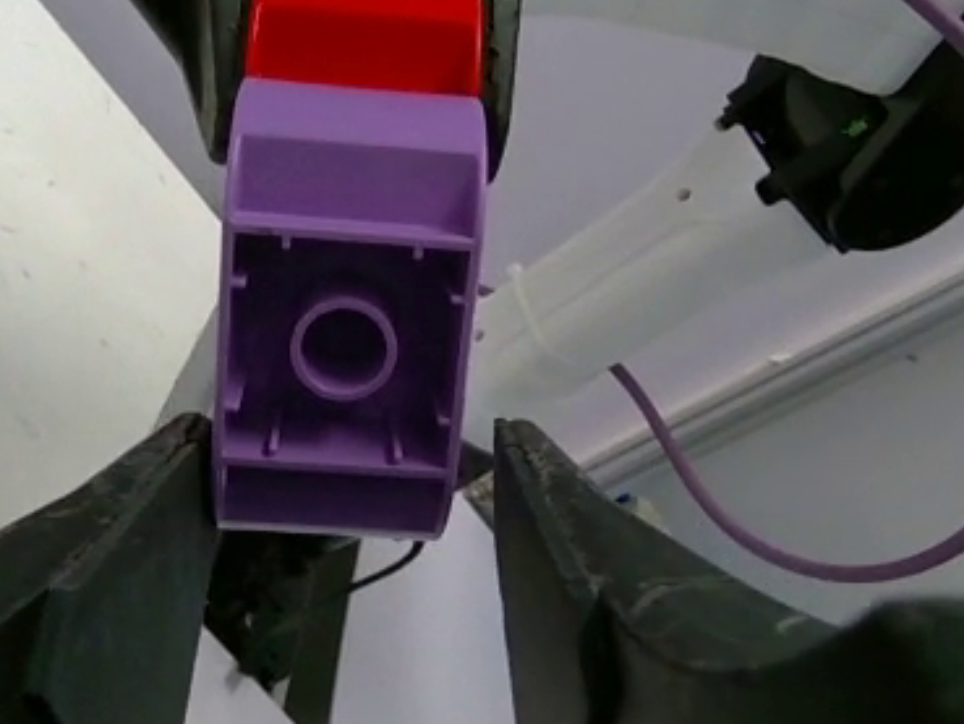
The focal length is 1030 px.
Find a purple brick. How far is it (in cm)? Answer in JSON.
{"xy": [353, 189], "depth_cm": 12.7}
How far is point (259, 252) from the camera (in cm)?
13.0
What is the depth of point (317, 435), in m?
0.135
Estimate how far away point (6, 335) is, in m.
0.497
